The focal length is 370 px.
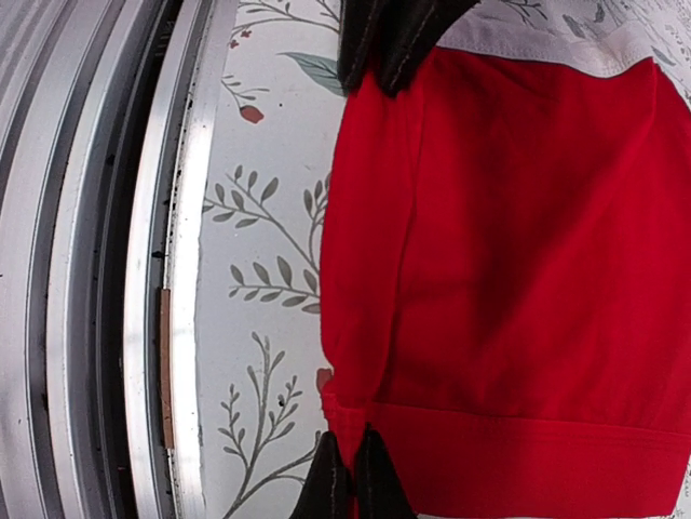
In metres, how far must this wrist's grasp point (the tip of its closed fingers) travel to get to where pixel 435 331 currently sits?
0.04

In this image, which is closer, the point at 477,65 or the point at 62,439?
the point at 62,439

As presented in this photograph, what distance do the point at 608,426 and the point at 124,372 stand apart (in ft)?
0.56

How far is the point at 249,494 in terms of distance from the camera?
9.0 cm

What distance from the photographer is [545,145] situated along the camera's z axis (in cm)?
12.1

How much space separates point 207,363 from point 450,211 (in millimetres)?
86

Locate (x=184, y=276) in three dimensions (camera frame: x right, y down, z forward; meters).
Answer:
(-0.049, 0.006, 0.103)

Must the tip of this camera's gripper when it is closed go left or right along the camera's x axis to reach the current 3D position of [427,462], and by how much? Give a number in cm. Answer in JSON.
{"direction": "right", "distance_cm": 2.2}

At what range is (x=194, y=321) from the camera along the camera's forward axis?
0.10 meters

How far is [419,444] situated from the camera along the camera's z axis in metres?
0.10

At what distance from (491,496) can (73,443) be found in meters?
0.13

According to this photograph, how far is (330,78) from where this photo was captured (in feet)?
0.40

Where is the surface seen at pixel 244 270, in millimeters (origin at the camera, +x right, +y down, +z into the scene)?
(-29, 4, 103)

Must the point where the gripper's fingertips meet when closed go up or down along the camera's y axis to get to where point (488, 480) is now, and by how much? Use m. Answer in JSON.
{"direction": "down", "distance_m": 0.018}

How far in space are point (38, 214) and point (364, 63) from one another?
4.69 inches

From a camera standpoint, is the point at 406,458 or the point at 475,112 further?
the point at 475,112

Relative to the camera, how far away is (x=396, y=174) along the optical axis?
0.11m

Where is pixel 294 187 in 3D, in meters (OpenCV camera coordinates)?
(-0.016, -0.021, 0.110)

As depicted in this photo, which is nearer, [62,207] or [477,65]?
[62,207]

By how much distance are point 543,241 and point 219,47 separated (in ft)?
0.44

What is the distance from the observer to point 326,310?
0.336 feet

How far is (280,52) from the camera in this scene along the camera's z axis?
12.0 cm

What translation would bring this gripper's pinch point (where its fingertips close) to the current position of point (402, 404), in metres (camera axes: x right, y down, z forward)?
(0.014, -0.010, 0.006)

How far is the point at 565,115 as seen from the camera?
0.12 meters

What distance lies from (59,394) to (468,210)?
143 mm
